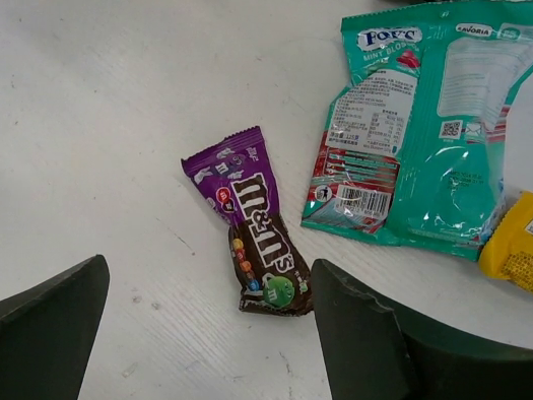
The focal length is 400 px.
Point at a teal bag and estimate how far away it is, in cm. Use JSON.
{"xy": [418, 136], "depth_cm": 25.4}
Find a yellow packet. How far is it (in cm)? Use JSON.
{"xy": [518, 243], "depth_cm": 24.0}
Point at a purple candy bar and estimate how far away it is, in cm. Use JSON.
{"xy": [256, 238], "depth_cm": 26.1}
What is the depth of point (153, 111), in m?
0.309
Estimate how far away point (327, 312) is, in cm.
12.9
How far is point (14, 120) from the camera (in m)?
0.325
